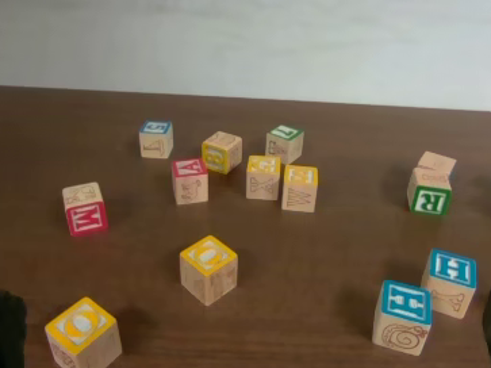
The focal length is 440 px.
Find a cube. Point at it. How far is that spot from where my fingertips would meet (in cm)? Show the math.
Where the fingertips would meet: pixel (236, 311), depth: about 9.5 cm
Cube: pixel (83, 333), depth: about 25.0 cm
Ahead = object depth - fingertip depth = 25.0 - 9.5 = 15.5 cm
Right of the fingertips: about -8.9 cm
Down from the fingertips: about 6.8 cm
Distance = sqrt(ahead^2 + right^2 + down^2) = sqrt(15.5^2 + (-8.9)^2 + 6.8^2) = 19.1 cm
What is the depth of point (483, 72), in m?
0.582
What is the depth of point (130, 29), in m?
0.595
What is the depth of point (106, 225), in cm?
37.3
